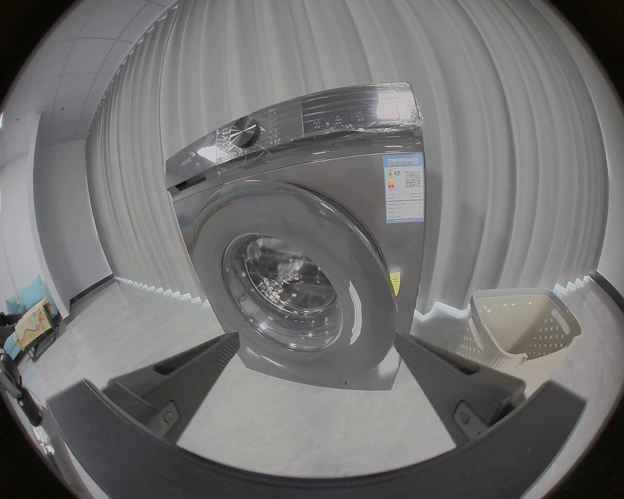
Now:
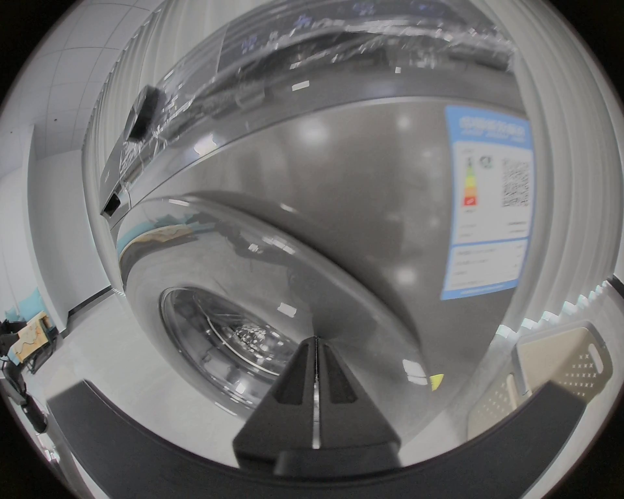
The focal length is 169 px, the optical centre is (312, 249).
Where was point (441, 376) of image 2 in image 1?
[398, 273]
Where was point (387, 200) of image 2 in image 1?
[361, 186]
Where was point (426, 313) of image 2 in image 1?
[380, 229]
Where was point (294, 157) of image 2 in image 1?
[332, 170]
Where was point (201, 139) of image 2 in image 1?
[292, 157]
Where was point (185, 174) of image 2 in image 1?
[281, 170]
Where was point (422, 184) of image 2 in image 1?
[373, 180]
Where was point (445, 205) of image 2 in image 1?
[381, 187]
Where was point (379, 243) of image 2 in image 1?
[359, 200]
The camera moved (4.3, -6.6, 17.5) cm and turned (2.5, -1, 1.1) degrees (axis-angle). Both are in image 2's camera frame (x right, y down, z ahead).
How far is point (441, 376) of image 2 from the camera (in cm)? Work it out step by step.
In image 1: (398, 273)
Lens distortion: too large to triangulate
Depth ≈ 11.1 cm
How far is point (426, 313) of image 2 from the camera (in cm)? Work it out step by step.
In image 1: (380, 229)
Lens distortion: too large to triangulate
Depth ≈ 9.4 cm
